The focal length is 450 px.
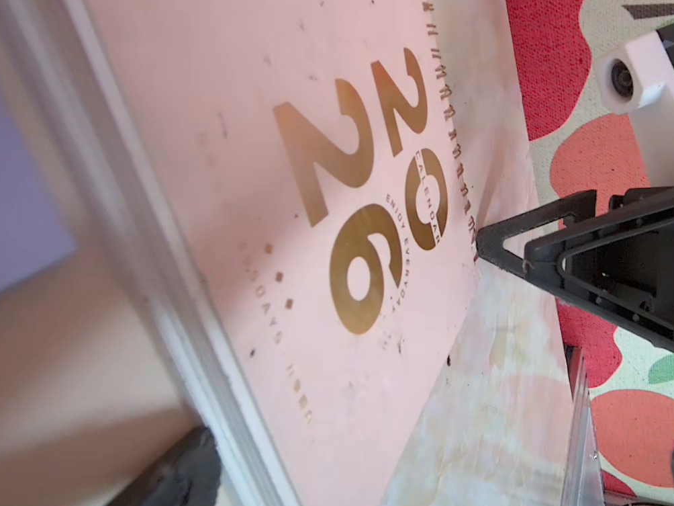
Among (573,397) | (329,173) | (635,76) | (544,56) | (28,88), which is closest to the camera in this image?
(28,88)

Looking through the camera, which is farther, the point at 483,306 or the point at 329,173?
the point at 483,306

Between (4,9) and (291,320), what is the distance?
78 mm

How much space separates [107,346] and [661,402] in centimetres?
60.8

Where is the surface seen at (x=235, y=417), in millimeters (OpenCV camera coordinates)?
(-21, 34, 115)

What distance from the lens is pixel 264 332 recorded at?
11.5 cm

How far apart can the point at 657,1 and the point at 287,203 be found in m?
0.346

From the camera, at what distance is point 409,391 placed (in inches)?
6.83

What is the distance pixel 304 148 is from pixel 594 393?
579mm

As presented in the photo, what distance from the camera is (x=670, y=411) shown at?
1.628ft

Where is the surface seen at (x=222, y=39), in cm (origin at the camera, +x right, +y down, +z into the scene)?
(-2.3, -4.3, 9.9)

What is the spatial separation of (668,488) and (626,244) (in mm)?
594

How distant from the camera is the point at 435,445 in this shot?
0.207m

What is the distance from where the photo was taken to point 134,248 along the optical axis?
0.100m

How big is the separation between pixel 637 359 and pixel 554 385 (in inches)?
6.82

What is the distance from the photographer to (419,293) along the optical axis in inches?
7.01

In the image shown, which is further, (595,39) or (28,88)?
(595,39)

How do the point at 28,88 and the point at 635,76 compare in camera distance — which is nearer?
the point at 28,88

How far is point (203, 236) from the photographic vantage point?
10.1 cm

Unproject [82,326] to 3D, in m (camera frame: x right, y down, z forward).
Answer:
(-0.043, 0.011, 0.095)

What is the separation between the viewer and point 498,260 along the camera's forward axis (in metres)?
0.219

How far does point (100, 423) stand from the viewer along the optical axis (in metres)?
0.099

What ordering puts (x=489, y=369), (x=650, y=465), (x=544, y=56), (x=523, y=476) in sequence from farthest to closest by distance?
(x=650, y=465) → (x=544, y=56) → (x=523, y=476) → (x=489, y=369)
